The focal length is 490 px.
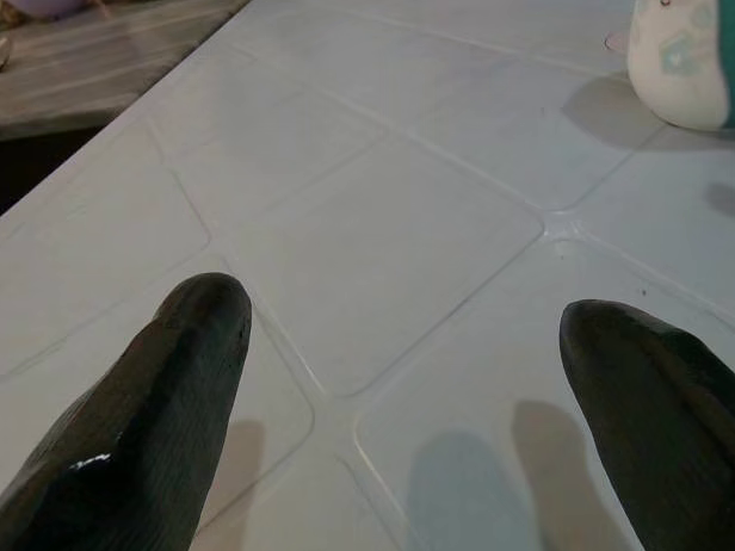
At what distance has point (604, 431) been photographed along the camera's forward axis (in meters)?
0.087

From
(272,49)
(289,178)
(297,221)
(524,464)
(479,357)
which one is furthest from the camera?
(272,49)

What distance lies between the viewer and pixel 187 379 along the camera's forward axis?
0.227 ft

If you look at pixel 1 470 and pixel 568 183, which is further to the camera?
pixel 568 183

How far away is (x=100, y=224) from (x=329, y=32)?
28.3 cm

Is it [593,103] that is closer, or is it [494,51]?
[593,103]

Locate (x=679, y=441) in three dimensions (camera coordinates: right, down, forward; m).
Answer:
(0.043, 0.023, 0.066)

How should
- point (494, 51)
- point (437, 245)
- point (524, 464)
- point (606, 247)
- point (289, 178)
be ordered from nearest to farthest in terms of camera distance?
point (524, 464), point (606, 247), point (437, 245), point (289, 178), point (494, 51)

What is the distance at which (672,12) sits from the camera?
0.182 metres

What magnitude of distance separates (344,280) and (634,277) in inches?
3.89

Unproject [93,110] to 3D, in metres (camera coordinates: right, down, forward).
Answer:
(-0.232, -0.140, 0.414)

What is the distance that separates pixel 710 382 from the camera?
65mm

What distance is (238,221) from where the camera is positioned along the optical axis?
231 mm

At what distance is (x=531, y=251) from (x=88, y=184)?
0.274 metres

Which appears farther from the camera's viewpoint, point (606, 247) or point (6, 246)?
point (6, 246)

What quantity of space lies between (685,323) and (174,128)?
32.9cm

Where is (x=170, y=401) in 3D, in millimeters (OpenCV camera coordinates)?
(-26, 17, 65)

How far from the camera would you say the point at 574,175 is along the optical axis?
0.655 ft

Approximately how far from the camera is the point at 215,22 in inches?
22.02

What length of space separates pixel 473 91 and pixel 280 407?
0.216 metres

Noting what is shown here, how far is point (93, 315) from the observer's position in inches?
7.95

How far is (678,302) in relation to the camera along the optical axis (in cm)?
14.4

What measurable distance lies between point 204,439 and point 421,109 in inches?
9.45
